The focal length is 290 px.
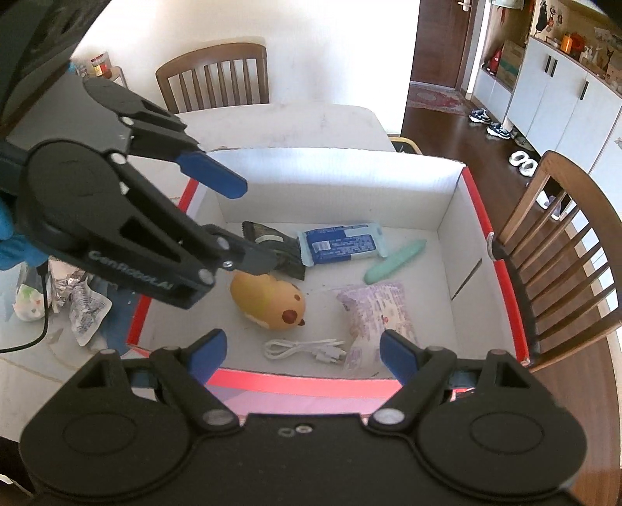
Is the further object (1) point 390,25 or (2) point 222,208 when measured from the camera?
(1) point 390,25

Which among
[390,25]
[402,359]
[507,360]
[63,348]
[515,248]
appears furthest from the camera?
[390,25]

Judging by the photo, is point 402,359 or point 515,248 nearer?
point 402,359

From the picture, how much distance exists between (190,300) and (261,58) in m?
1.073

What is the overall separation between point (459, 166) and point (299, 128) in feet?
0.990

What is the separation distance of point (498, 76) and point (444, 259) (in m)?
2.410

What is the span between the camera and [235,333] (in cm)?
26.3

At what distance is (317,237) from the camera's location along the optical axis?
0.308m

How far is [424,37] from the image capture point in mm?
1757

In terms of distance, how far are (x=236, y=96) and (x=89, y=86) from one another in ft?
3.577

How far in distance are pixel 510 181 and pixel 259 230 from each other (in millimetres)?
1871

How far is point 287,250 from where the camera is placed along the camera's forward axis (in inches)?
10.63

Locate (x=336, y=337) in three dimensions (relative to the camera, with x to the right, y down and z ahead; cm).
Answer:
(2.9, 6.2, 25.8)

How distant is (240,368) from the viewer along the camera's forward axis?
0.800 ft

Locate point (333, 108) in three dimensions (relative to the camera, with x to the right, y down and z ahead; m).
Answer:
(0.056, -0.308, 0.500)

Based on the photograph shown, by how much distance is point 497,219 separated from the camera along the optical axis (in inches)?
50.63

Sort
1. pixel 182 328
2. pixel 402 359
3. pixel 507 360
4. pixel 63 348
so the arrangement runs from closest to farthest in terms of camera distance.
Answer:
pixel 507 360
pixel 402 359
pixel 182 328
pixel 63 348

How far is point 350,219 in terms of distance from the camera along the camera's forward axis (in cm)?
32.2

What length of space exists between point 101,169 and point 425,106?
7.996 feet

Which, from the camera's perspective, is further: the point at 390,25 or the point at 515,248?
the point at 390,25

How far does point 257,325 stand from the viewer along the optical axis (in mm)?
266

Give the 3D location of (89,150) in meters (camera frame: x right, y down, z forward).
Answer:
(-0.083, -0.045, 0.082)

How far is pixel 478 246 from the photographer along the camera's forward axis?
217 mm
